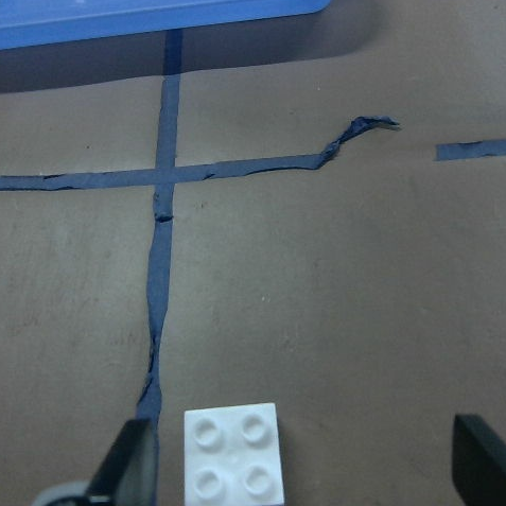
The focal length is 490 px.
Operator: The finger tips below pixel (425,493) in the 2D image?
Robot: No.
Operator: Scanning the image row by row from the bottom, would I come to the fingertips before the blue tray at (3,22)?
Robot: Yes.
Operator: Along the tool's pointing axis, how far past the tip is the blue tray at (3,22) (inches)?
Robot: Ignoring sideways offset, the blue tray at (3,22) is ahead of the fingertips along the gripper's pointing direction by 4.9 inches.
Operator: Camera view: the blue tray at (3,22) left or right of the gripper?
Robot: To reach the blue tray at (3,22), the hand has to go left.
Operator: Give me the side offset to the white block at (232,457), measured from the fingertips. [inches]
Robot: To line the gripper up with the white block at (232,457), it needs to move 0.9 inches left.
